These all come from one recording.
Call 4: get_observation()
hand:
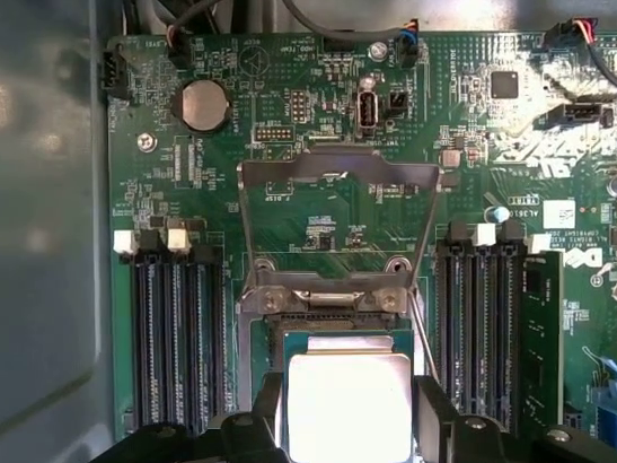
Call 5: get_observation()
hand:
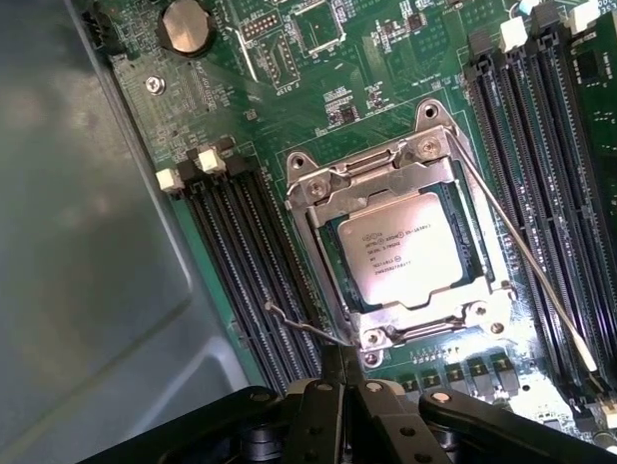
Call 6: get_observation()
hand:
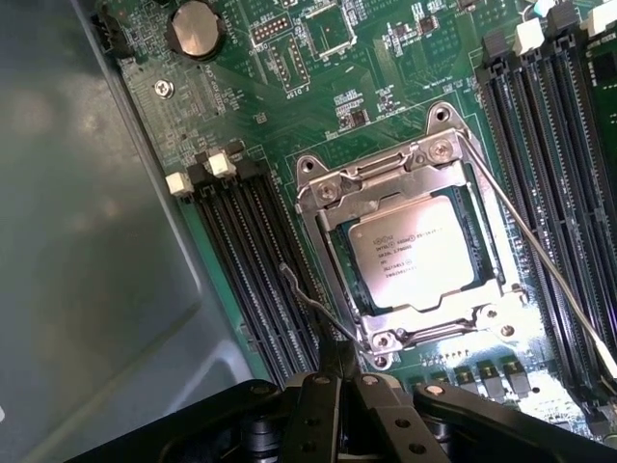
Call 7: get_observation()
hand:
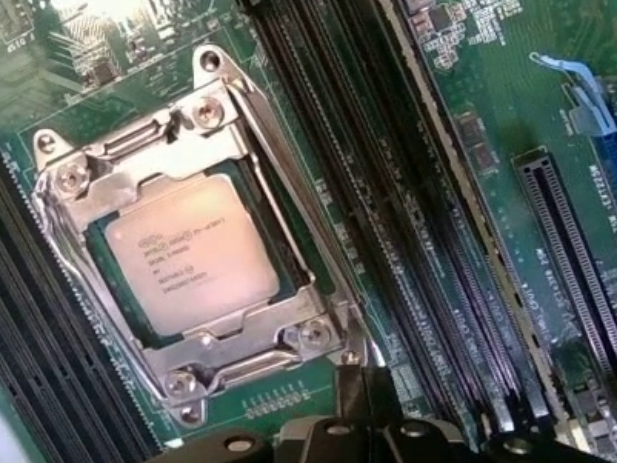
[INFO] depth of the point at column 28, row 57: 17 centimeters
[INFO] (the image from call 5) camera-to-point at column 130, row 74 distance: 17 centimeters
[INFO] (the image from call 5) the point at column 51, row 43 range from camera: 15 centimeters
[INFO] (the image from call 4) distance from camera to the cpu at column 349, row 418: 13 centimeters
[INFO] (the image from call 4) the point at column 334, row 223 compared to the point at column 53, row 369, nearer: The point at column 53, row 369
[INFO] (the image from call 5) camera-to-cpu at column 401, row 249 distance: 16 centimeters
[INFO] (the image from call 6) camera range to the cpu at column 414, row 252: 15 centimeters
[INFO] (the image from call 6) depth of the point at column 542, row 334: 16 centimeters
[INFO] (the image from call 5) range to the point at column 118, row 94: 17 centimeters
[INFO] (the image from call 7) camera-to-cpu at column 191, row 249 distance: 17 centimeters
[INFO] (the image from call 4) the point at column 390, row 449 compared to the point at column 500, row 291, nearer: The point at column 390, row 449
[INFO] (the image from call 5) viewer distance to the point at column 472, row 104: 15 centimeters
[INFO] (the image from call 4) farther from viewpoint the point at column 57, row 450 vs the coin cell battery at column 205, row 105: The coin cell battery at column 205, row 105
